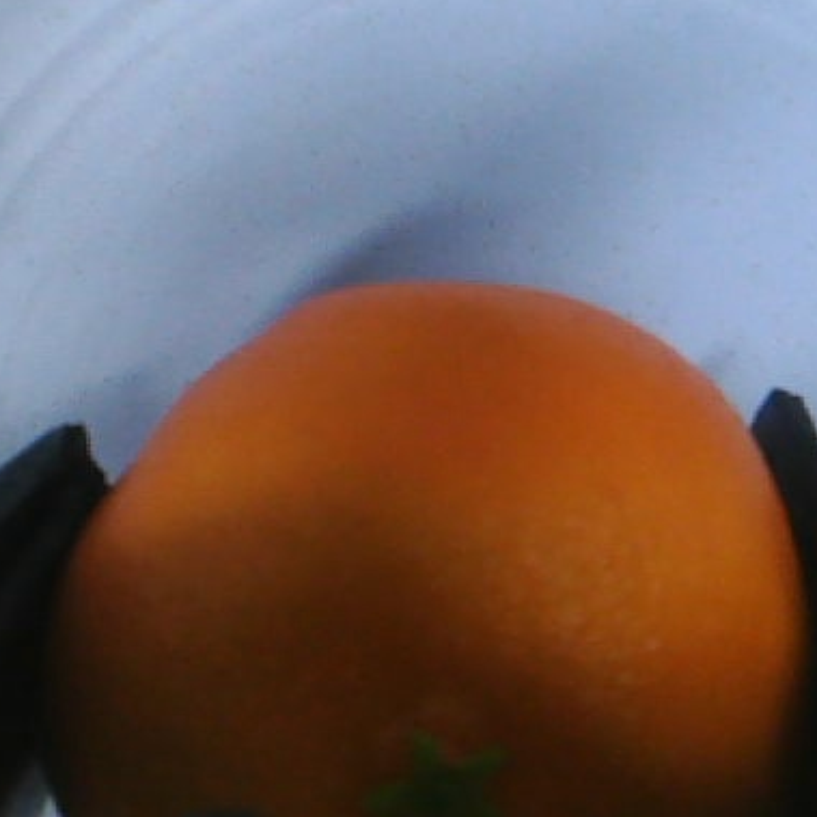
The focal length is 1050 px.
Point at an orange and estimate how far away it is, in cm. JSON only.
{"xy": [455, 520], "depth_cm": 8.3}
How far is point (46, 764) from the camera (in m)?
0.093
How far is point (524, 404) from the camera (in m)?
0.090
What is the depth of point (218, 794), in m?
0.079
